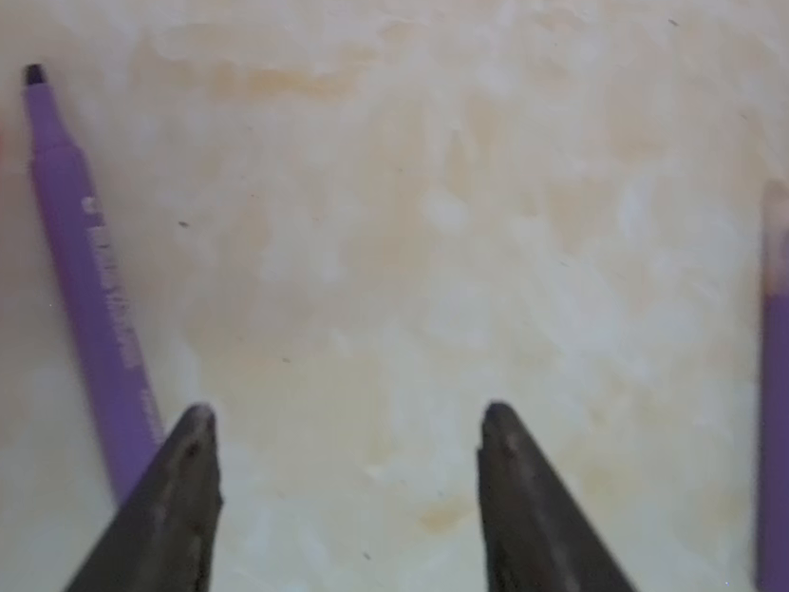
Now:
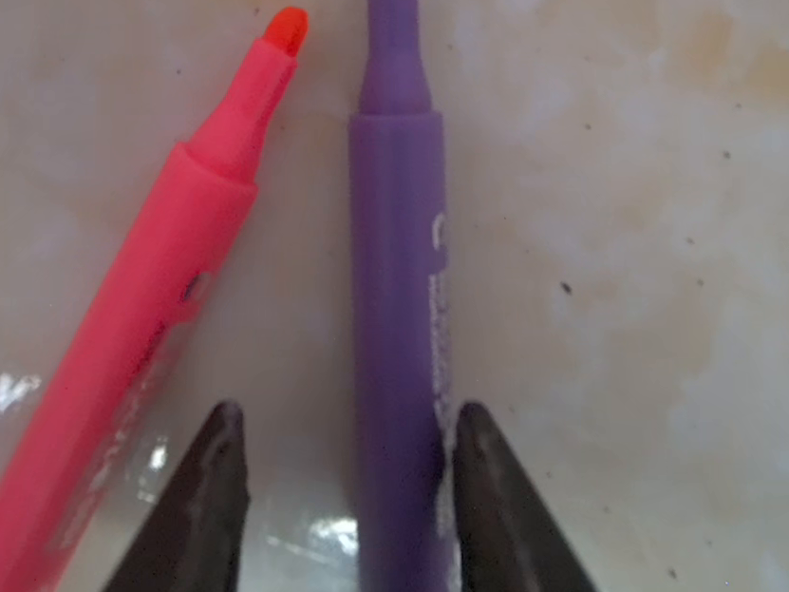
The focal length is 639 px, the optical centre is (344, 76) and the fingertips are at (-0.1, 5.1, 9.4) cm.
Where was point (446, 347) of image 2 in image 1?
[111, 267]
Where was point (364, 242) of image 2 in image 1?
[48, 226]
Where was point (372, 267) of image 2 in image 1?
[55, 236]
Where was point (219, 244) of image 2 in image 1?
out of view
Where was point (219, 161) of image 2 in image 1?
out of view
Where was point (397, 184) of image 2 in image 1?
[63, 192]
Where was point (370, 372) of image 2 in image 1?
[72, 304]
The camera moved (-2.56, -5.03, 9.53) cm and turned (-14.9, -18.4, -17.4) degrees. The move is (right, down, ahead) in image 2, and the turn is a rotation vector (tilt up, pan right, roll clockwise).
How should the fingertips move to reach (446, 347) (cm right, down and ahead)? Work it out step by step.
Match in image 1: (111, 267)
Lens distortion: small
Without the rotation = (111, 267) rotated by (14.9, 18.4, 17.4) degrees = (310, 49)
Disparity in y = 49 - 347 = -298 px
Pixels from centre = 49 - 76 = -27 px
Depth = (focal length × move down - pixels from centre × move ahead) / disparity = (639 × (-5.03) - (-27) × 9.53) / (-298) = (-3214.17 - (-257.31)) / (-298) = -2956.86 / (-298) = 9.9 cm
Right of the camera ≈ 1.6 cm
Down from the camera ≈ 3.9 cm
From the fingertips = (right, down, depth) - fingertips = (1.6, 3.9, 9.9) - (-0.1, 5.1, 9.4) = (1.7, -1.2, 0.5) cm
Between the fingers? maybe
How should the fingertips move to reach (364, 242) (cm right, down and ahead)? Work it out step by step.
Match in image 1: (48, 226)
Lens distortion: small
Without the rotation = (48, 226) rotated by (14.9, 18.4, 17.4) degrees = (268, -4)
Disparity in y = -4 - 242 = -246 px
Pixels from centre = -4 - 76 = -80 px
Depth = (focal length × move down - pixels from centre × move ahead) / disparity = (639 × (-5.03) - (-80) × 9.53) / (-246) = (-3214.17 - (-762.4)) / (-246) = -2451.77 / (-246) = 10.0 cm
Right of the camera ≈ 0.3 cm
Down from the camera ≈ 2.4 cm
From the fingertips = (right, down, depth) - fingertips = (0.3, 2.4, 10.0) - (-0.1, 5.1, 9.4) = (0.4, -2.7, 0.6) cm
Between the fingers? no
